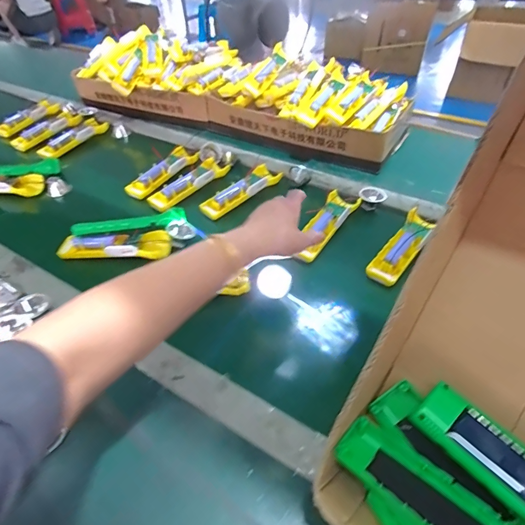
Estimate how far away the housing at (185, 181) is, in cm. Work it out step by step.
Edge pixels: (151, 206), (233, 156)
True size ≈ 18.1 cm
Apparent size = √((233 - 151)² + (206 - 156)²) = 96 px
Focal length ≈ 360 px
Depth = focal length × true size / apparent size = 360 × 18.1 / 96 = 67.9 cm
